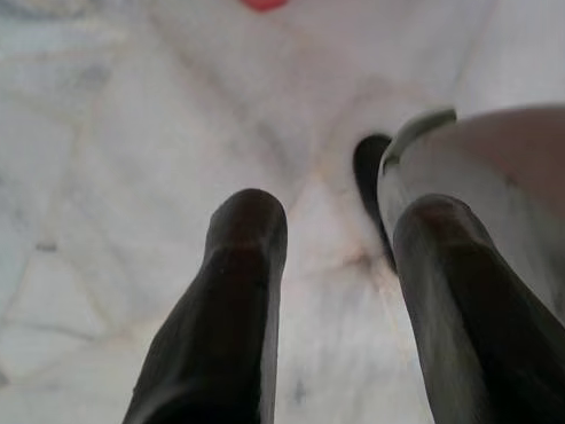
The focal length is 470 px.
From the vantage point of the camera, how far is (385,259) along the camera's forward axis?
0.623 metres

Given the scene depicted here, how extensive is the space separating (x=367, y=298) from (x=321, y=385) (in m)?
0.146

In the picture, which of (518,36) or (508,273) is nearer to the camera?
(508,273)

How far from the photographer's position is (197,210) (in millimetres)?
643

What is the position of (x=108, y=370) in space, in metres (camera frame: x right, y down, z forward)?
(-0.255, 0.234, 0.695)

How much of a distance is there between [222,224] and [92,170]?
621 millimetres

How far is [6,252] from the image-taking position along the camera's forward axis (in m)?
0.689

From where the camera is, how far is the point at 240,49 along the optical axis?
594 millimetres

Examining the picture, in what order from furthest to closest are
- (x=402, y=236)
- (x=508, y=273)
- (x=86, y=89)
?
(x=86, y=89)
(x=402, y=236)
(x=508, y=273)

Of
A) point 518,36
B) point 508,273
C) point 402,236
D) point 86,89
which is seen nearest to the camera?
point 508,273

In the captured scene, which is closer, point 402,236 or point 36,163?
point 402,236

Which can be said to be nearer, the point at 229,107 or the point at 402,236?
the point at 402,236

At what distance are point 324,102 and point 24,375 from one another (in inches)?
23.53

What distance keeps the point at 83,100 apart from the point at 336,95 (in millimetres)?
343

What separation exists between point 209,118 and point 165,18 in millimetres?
138

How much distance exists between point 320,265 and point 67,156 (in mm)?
382

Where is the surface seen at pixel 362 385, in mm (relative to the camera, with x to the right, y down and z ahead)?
(115, 249, 654)

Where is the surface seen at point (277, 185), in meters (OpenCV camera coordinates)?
(-0.005, -0.034, 0.622)

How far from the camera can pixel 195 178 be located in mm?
635

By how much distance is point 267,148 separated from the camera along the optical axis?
2.019 feet

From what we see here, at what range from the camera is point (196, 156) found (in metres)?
0.629

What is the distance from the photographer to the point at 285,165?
616mm

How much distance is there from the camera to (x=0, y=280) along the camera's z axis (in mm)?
696
